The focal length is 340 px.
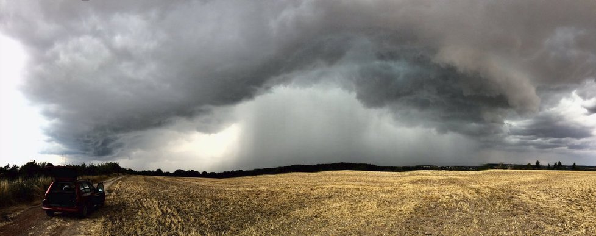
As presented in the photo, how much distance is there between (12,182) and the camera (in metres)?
32.8

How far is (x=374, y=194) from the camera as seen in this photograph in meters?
33.0

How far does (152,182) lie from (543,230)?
198 ft

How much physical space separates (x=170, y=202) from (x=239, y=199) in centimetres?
585

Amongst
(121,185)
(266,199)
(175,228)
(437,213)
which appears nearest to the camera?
(175,228)

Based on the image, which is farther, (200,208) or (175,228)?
(200,208)

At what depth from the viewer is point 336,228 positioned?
19.4 metres

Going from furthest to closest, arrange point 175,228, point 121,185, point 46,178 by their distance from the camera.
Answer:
1. point 121,185
2. point 46,178
3. point 175,228

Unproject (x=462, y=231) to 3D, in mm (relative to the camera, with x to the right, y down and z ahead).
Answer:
(8803, 6053, 18312)

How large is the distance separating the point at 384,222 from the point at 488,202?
1119cm

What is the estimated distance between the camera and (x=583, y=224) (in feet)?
60.8

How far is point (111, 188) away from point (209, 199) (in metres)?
23.5

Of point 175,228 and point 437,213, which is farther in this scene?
point 437,213

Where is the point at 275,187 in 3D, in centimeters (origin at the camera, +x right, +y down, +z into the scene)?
(-287, 897, 4428)

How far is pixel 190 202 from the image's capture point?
1156 inches

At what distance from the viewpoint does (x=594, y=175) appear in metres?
59.7

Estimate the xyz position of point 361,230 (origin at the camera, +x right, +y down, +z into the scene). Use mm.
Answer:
(3491, 6146, 18797)

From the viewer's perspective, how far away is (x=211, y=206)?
27.1 meters

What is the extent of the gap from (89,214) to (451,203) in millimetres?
25764

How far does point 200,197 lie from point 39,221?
1442cm

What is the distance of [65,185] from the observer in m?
22.3

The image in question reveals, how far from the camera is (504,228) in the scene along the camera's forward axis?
60.2ft

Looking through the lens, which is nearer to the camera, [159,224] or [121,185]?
[159,224]
